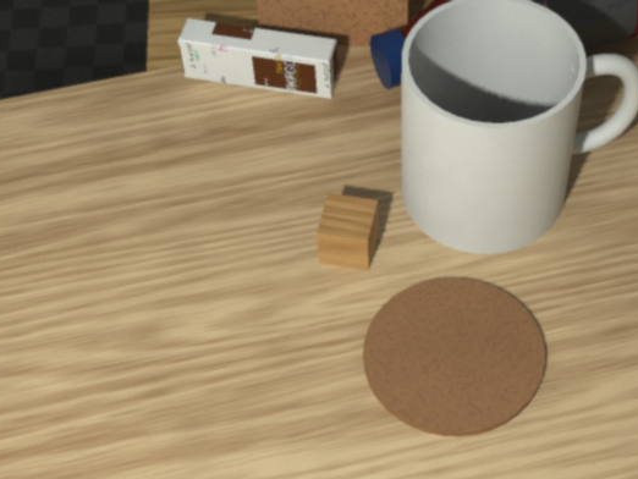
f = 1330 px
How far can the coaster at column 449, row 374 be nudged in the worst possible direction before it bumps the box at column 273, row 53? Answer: Approx. 13.5 cm
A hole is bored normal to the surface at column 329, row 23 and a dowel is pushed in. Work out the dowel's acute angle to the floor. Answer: Approx. 0 deg
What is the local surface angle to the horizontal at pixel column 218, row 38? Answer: Approx. 1 deg
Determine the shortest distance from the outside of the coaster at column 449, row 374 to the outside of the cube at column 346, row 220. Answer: Approx. 2.2 cm
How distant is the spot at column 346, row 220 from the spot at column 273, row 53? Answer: Approx. 11.8 cm
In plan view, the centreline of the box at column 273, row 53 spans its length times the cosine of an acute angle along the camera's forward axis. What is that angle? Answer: Approx. 73 deg
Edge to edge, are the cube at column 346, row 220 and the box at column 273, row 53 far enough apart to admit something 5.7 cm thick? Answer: Yep
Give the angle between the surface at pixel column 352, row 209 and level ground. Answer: Approx. 0 deg
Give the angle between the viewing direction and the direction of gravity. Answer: Approx. 37 deg
